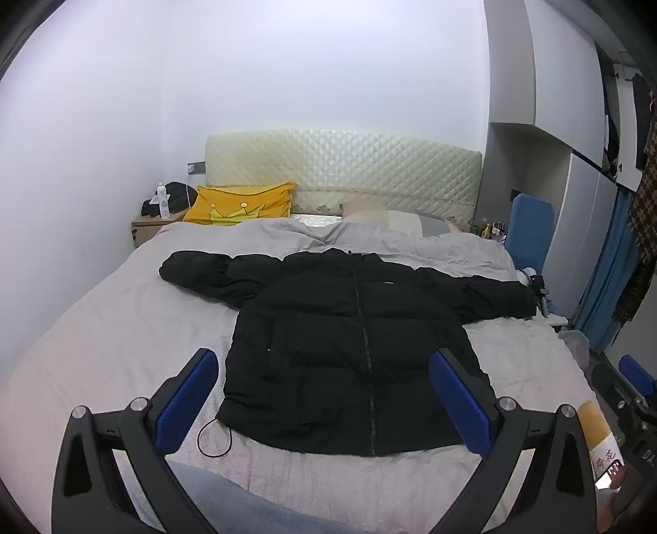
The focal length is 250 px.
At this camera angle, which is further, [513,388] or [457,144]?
[457,144]

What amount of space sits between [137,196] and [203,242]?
0.947m

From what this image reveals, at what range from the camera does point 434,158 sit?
131.9 centimetres

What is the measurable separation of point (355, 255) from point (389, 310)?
306 millimetres

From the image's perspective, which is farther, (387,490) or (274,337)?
(274,337)

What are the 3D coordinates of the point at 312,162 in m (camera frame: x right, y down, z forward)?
(-0.067, -0.682, 1.411)

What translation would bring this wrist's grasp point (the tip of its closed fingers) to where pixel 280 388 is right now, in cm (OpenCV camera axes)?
(-7.8, 17.0, 29.4)

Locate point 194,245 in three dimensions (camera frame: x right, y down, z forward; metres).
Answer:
(-0.563, -0.134, 1.001)

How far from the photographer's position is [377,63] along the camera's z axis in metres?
1.137

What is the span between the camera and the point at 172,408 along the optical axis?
0.069 metres

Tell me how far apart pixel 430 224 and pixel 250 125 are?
126.6 cm

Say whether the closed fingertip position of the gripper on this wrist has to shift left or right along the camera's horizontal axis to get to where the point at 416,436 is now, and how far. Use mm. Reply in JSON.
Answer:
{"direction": "right", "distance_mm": 166}

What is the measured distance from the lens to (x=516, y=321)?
26.41 inches

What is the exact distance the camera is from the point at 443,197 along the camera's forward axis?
142.4cm

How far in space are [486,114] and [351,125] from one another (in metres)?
0.939

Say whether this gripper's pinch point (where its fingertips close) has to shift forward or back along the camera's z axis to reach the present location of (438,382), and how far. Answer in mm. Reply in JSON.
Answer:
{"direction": "back", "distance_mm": 29}

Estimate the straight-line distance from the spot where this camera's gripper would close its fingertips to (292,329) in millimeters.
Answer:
437

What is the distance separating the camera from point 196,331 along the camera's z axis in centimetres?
59.1

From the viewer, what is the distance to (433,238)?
1.103 metres

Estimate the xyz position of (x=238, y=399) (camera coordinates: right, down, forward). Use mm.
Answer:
(-152, 219, 395)

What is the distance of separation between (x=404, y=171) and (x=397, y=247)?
634mm

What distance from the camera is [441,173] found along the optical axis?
135.4 centimetres

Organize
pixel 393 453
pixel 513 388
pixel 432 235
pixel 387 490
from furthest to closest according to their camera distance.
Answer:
pixel 432 235
pixel 513 388
pixel 393 453
pixel 387 490

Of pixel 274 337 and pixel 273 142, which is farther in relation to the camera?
pixel 273 142

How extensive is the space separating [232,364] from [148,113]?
1.878 m

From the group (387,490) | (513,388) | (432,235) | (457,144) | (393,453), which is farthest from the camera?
(457,144)

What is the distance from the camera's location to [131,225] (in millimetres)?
1344
